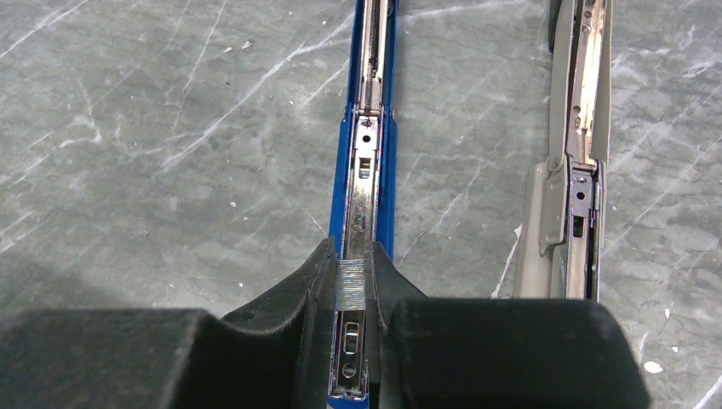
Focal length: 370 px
<question>Depth-wise, the spot at (436, 32) or the spot at (512, 292): which comes first?</question>
<answer>Weighing the spot at (436, 32) against the spot at (512, 292) for camera distance, the nearer is the spot at (512, 292).</answer>
